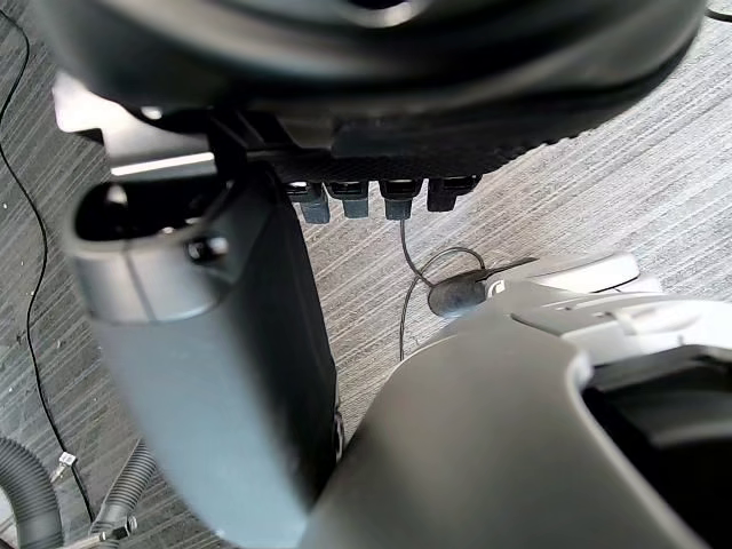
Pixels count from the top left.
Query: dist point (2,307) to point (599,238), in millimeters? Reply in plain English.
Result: The actual distance between point (2,307) and point (599,238) is close to 1394mm.
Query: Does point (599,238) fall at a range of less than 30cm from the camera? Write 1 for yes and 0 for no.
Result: 0
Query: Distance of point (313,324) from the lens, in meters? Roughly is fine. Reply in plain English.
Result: Point (313,324) is at a depth of 0.07m.
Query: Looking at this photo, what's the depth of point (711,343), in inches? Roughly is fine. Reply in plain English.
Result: The camera sees point (711,343) at a depth of 3in.
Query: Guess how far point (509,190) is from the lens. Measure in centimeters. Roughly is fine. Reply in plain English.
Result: Seen from the camera, point (509,190) lies at a depth of 57cm.
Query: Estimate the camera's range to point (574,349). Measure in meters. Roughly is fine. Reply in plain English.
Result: In this image, the depth of point (574,349) is roughly 0.07m.
